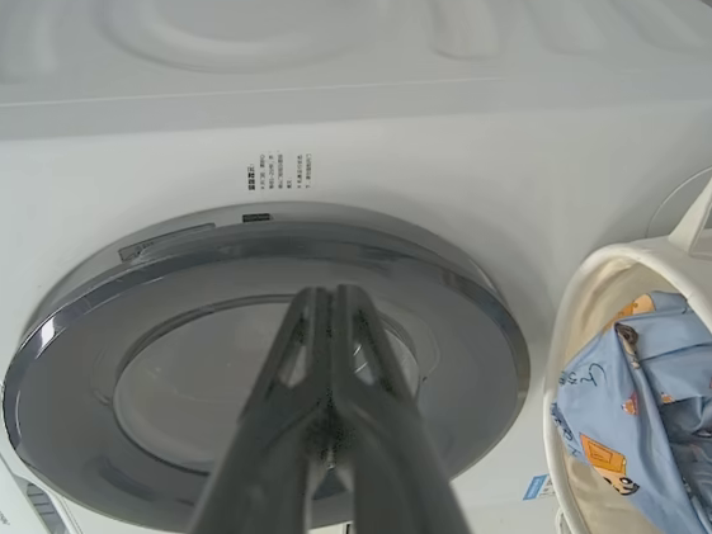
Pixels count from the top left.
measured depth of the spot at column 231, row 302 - 0.51 metres.
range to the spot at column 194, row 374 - 0.61 metres.
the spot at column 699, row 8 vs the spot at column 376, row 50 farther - The spot at column 699, row 8.
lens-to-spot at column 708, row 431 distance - 0.46 metres.
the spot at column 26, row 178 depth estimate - 0.41 metres.
